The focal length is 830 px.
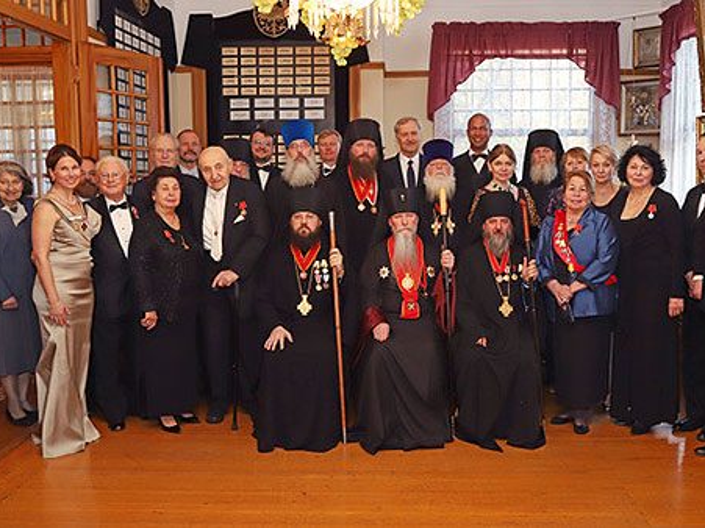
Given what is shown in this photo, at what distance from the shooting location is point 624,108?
8254 millimetres

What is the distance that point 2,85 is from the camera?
7.54 m

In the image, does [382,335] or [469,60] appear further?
[469,60]

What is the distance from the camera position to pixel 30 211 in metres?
5.40

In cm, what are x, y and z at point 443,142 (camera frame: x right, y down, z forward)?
(66, -89, 606)

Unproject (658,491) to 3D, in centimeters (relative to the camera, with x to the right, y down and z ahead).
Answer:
(148, 110, 395)

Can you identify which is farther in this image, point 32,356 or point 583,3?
point 583,3

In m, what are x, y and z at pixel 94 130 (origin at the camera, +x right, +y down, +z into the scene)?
(-1.87, -0.97, 6.14)

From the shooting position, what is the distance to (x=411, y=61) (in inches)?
336

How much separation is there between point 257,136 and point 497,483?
10.5 feet

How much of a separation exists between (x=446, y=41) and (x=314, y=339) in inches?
174

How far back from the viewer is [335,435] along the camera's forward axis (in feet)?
15.6

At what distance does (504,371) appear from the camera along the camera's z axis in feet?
15.5

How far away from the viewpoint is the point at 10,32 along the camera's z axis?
667 centimetres

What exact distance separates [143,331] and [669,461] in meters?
3.08

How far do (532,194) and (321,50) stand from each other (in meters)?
3.46

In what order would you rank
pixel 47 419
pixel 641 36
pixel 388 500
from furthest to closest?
pixel 641 36 > pixel 47 419 > pixel 388 500

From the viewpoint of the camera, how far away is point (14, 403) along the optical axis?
17.5 feet

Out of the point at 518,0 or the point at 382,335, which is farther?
the point at 518,0

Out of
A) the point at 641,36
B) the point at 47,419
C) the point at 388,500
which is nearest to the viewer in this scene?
the point at 388,500

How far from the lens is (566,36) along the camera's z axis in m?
8.13

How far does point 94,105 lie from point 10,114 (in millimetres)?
1917

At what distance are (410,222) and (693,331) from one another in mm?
1806
